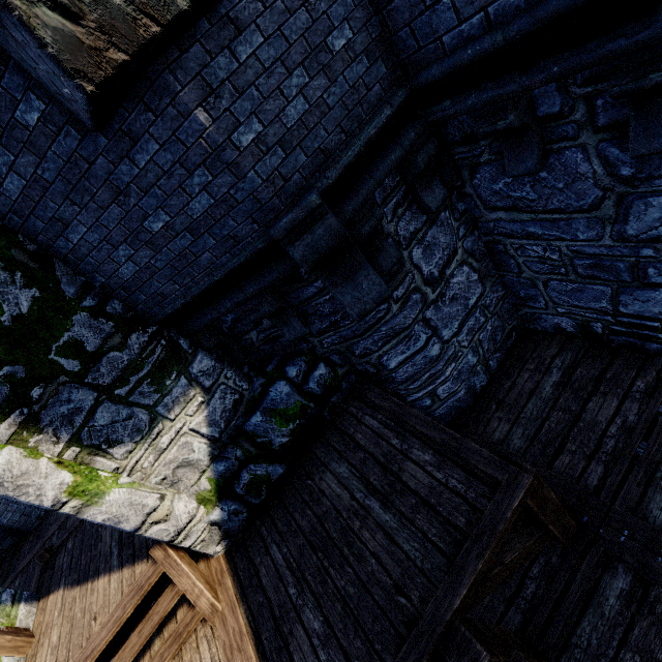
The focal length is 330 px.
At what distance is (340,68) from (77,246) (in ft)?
8.93

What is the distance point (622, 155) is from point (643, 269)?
140 centimetres

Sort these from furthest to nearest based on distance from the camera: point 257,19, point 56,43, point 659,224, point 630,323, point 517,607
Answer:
point 630,323
point 517,607
point 659,224
point 257,19
point 56,43

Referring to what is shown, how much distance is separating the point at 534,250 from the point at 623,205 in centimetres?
117

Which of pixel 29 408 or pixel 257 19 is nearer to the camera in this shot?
pixel 257 19

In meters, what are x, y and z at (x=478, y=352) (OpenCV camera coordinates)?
(2.38, 0.34, 5.34)

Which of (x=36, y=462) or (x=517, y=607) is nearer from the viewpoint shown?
(x=36, y=462)

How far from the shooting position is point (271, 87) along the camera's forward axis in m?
2.38

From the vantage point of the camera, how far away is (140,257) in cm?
301

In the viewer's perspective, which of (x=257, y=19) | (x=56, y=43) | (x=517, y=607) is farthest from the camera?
(x=517, y=607)

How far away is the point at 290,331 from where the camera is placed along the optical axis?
4.02m

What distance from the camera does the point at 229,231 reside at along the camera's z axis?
277cm

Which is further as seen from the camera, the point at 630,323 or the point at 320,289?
the point at 630,323

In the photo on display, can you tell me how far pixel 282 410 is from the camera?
424 centimetres

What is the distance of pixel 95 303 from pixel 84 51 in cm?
229

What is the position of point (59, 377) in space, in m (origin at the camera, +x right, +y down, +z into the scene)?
(-2.60, 0.44, 3.16)

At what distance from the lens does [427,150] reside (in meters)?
3.41

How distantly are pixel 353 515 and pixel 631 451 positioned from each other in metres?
3.44

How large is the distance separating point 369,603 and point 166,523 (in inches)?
95.3

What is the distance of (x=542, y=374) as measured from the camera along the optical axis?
518 centimetres

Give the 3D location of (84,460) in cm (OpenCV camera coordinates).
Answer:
(-256, 135, 343)

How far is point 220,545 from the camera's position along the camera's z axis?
4.21m

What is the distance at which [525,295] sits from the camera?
511 centimetres
